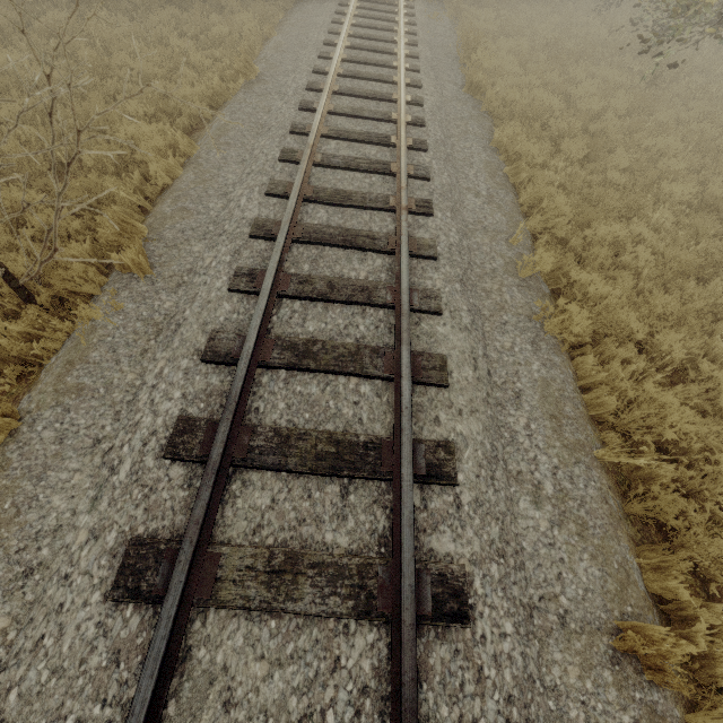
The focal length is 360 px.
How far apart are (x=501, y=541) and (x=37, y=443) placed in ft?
13.3

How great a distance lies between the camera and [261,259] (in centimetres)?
454

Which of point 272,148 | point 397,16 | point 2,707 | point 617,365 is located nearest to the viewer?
point 2,707

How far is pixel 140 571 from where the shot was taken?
2.53 meters

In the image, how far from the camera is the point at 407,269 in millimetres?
4344

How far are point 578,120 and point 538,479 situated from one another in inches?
375

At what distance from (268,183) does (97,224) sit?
8.14ft

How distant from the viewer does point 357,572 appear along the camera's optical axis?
2.66 metres

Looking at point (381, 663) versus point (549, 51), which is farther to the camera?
point (549, 51)

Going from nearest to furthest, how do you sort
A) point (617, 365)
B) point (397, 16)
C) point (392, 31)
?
point (617, 365) → point (392, 31) → point (397, 16)

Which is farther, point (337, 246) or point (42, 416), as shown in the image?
point (337, 246)

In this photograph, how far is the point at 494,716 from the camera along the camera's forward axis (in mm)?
2324

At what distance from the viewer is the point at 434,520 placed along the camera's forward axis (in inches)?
117

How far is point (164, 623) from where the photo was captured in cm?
225

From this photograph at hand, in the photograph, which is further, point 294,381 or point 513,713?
point 294,381

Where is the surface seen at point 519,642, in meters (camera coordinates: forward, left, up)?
(2.61, -1.14, -2.03)

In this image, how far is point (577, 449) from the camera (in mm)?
3660

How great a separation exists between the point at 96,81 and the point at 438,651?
11192 millimetres

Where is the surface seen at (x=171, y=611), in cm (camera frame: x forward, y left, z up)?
(228, 120, -158)

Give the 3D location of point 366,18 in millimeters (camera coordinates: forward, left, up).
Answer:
(11023, -155, 10455)

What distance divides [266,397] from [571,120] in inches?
410

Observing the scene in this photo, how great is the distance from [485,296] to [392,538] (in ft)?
10.8

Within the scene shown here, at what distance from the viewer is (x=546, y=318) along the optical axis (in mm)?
4727
